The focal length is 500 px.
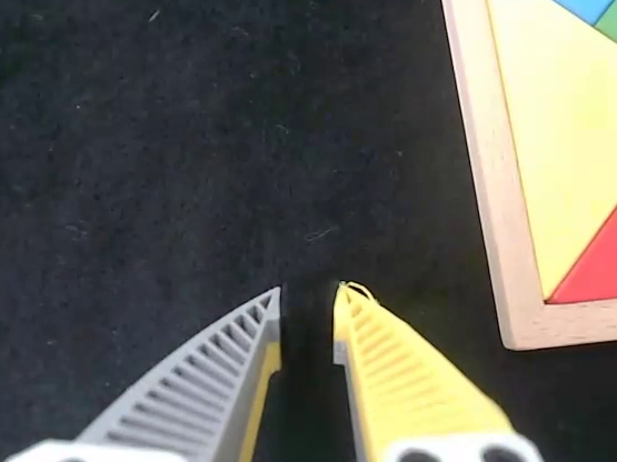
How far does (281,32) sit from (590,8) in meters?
0.090

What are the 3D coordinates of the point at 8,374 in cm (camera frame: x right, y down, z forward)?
(-8.0, 3.8, 13.7)

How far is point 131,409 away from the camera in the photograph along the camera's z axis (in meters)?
0.088

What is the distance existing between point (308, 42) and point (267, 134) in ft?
0.099

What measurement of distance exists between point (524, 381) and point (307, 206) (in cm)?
7.4

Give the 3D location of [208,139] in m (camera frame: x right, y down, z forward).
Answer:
(-0.028, -0.026, 0.143)

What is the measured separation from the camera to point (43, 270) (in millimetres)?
140

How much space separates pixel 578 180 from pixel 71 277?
141 mm

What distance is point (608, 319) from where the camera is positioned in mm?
134

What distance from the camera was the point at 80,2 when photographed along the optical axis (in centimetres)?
14.8

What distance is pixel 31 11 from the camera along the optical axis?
0.148m

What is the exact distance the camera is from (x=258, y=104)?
14.4 centimetres

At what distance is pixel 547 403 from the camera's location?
0.439 feet

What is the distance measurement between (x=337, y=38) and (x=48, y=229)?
0.322ft

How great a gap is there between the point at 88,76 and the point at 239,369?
0.323 ft

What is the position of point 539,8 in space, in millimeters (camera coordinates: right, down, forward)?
(67, -64, 144)

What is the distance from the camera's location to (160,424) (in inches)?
3.31

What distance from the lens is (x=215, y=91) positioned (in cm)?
14.4
